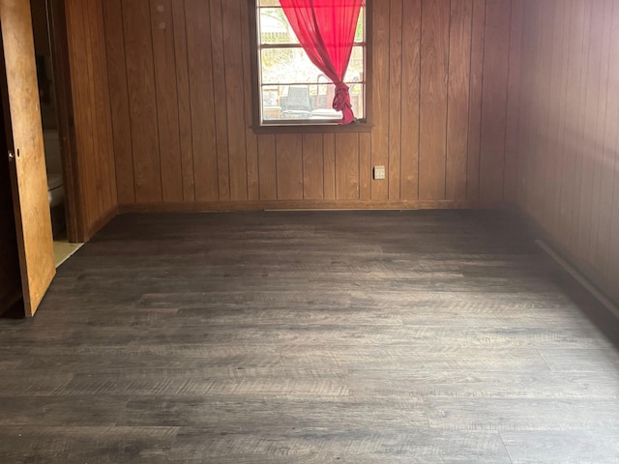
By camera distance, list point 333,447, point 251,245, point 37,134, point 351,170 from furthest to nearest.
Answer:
1. point 351,170
2. point 251,245
3. point 37,134
4. point 333,447

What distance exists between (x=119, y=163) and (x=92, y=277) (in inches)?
72.1

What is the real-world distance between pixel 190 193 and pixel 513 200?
2.60 m

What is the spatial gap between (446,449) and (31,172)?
2.45 metres

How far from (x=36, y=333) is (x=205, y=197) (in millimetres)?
2646

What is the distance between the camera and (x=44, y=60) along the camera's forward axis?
523 centimetres

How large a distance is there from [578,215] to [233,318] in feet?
6.94

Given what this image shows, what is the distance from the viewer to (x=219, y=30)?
5.41 metres

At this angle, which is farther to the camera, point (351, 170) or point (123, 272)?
point (351, 170)

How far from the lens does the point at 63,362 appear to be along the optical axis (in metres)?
2.92

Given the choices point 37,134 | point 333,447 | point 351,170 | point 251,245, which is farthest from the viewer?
point 351,170

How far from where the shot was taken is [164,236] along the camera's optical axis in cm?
494

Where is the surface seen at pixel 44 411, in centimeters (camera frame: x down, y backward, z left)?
(64, -252, 94)

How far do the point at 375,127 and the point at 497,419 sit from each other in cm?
347

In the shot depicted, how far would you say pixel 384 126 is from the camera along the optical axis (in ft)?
18.3

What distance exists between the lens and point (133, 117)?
557cm

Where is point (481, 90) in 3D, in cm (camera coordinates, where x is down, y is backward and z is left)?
(-110, -552, -134)

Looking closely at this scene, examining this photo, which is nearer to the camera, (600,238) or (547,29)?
(600,238)

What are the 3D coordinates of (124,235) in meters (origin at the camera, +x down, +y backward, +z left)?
(0.02, -4.98, 1.30)

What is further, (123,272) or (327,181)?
(327,181)

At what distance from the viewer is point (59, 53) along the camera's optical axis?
4.51 meters

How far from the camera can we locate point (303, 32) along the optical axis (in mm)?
5312

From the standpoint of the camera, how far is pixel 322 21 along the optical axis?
5293mm
